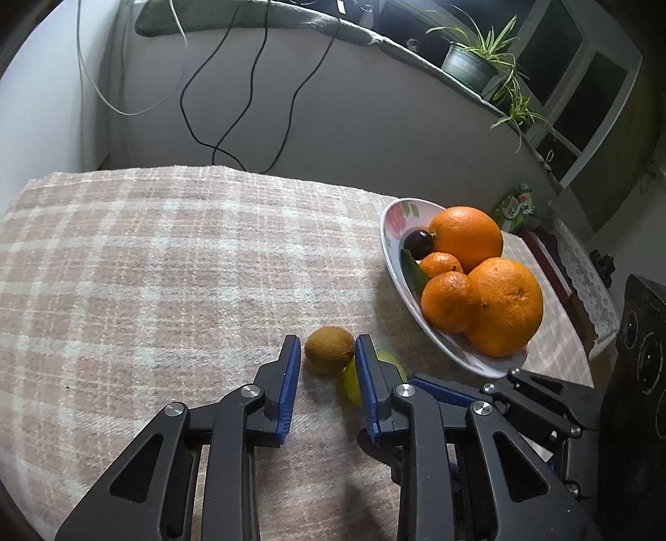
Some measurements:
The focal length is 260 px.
Judging by eye, point (x=329, y=492) is 9.5 centimeters from the camera.
From where the picture was taken, point (x=352, y=139) is about 49.1 centimeters away.
In terms of distance to the camera, between point (x=235, y=119) and point (x=504, y=189) the larger belongs to point (x=504, y=189).
From the lens, point (x=427, y=196) is about 68.9 centimeters away.
